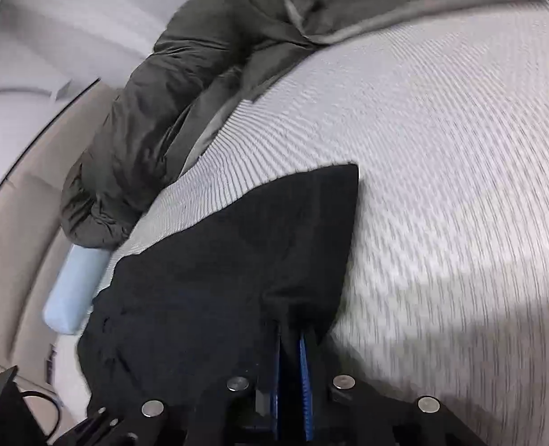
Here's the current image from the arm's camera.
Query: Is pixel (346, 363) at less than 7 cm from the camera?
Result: Nope.
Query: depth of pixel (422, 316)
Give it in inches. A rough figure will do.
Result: 4 in.
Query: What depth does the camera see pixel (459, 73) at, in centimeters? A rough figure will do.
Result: 17 cm.
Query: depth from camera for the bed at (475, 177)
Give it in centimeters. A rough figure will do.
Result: 12 cm.
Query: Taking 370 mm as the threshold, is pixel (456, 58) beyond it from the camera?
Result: Nope.
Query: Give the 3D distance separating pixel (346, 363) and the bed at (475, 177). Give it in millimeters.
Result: 122 mm.
